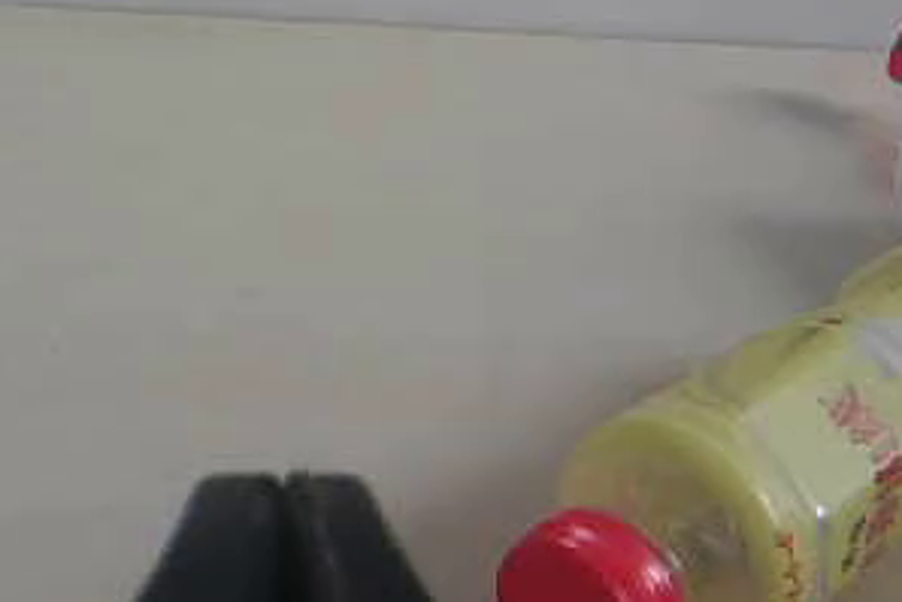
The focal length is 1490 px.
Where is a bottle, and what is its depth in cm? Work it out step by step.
Position in the image: (752, 485)
Edges: (711, 363), (844, 583)
Apparent size = √((844 - 711)² + (583 - 363)²) = 257 px
Actual size ≈ 6.0 cm
Distance from the camera = focal length · actual size / apparent size = 1490 · 6.0 / 257 = 34.8 cm
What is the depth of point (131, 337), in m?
0.468
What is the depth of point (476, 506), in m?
0.413
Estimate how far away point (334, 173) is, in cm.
57.0
